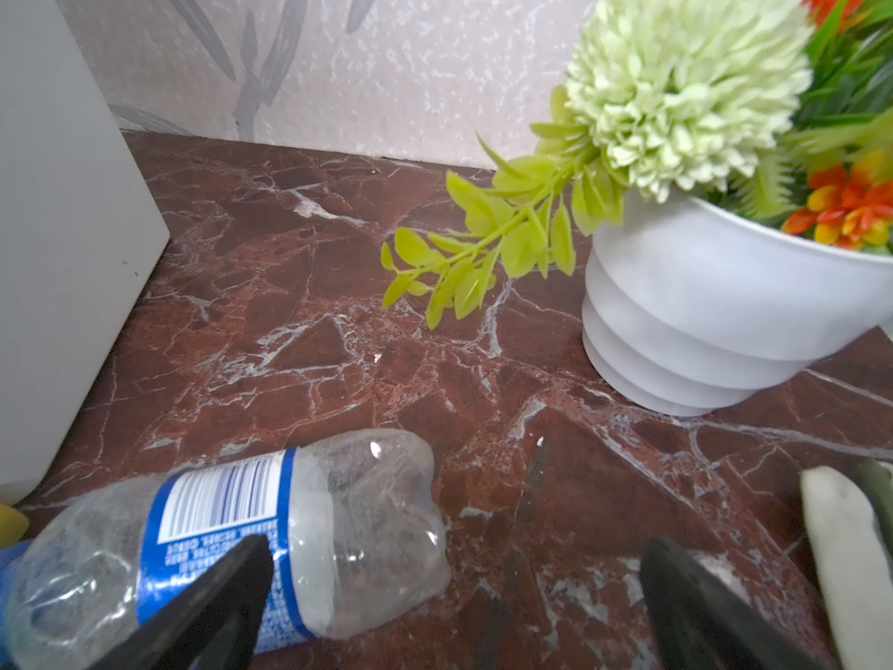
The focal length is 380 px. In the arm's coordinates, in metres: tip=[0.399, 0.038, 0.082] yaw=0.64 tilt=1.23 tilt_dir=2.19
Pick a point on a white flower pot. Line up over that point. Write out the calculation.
White flower pot: pixel (742, 301)
Where the gripper would land: (437, 613)
Offset right in the image ~ 0.103 m
Offset up in the image ~ 0.069 m
Image right, in the arm's axes = (cos(yaw), sin(yaw)) = (cos(0.64), sin(0.64)) = (0.802, 0.597)
Image up, in the arm's axes = (-sin(yaw), cos(yaw)) = (-0.597, 0.802)
Move = offset right * image right + offset up * image up = 0.103 * (0.802, 0.597) + 0.069 * (-0.597, 0.802) = (0.041, 0.117) m
Target = tip + move = (0.399, 0.038) + (0.041, 0.117) = (0.440, 0.155) m
Length of the move = sqrt(0.041**2 + 0.117**2) = 0.124 m
Lined up before the move (within 0.02 m)? 0.124 >= 0.02, so no
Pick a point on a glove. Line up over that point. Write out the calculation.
Glove: pixel (869, 556)
Where the gripper would land: (437, 613)
Offset right in the image ~ 0.174 m
Offset up in the image ~ 0.015 m
Image right, in the arm's axes = (cos(yaw), sin(yaw)) = (cos(0.64), sin(0.64)) = (0.802, 0.597)
Image up, in the arm's axes = (-sin(yaw), cos(yaw)) = (-0.597, 0.802)
Move = offset right * image right + offset up * image up = 0.174 * (0.802, 0.597) + 0.015 * (-0.597, 0.802) = (0.131, 0.116) m
Target = tip + move = (0.399, 0.038) + (0.131, 0.116) = (0.530, 0.154) m
Length of the move = sqrt(0.131**2 + 0.116**2) = 0.175 m
Lined up before the move (within 0.02 m)? 0.175 >= 0.02, so no
